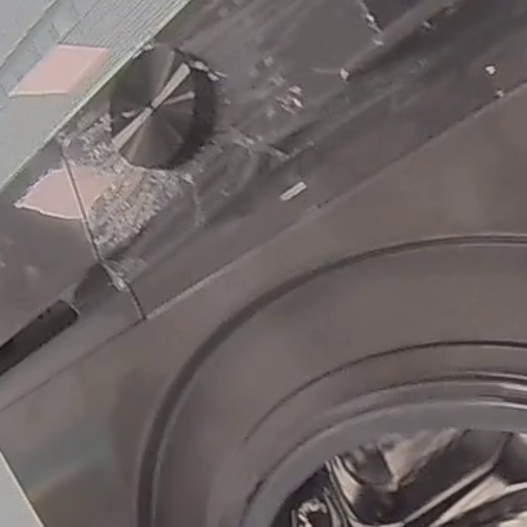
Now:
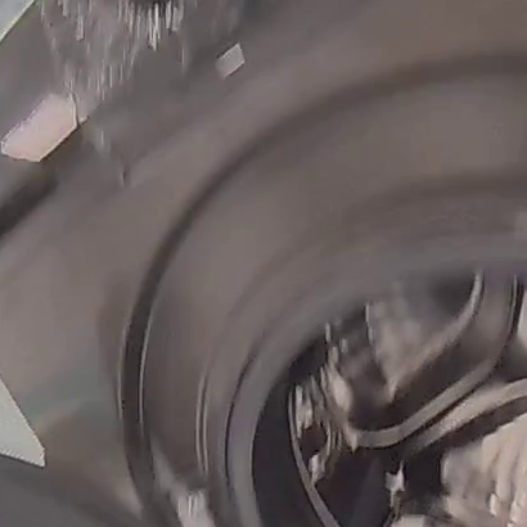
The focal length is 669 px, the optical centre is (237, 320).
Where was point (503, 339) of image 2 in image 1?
[501, 445]
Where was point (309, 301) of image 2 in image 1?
[314, 440]
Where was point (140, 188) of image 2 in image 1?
[155, 325]
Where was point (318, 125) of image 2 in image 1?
[321, 283]
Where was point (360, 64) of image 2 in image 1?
[361, 232]
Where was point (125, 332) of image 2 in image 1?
[139, 450]
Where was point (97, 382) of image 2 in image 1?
[112, 491]
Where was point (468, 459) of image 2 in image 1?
out of view
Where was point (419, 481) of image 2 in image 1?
out of view
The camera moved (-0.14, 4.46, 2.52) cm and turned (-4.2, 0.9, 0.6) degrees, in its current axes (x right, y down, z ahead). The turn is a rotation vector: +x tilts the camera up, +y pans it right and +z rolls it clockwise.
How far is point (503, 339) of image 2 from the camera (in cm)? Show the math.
Same point in image 1: (501, 445)
Lens distortion: too large to triangulate
Estimated depth ≈ 56.4 cm
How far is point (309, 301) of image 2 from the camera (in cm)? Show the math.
Same point in image 1: (314, 440)
Lens distortion: small
Without the rotation = (314, 440) rotated by (4.2, -0.9, -0.6) degrees = (304, 389)
Shift in y = 389 − 301 = 88 px
Pixels from centre = 389 − 320 = 69 px
Depth = (focal length × move down − pixels from centre × move ahead) ÷ shift = (669 × 4.46 − 69 × 2.52) ÷ 88 = (2983.74 − 173.88) ÷ 88 = 2809.86 ÷ 88 = 31.9 cm
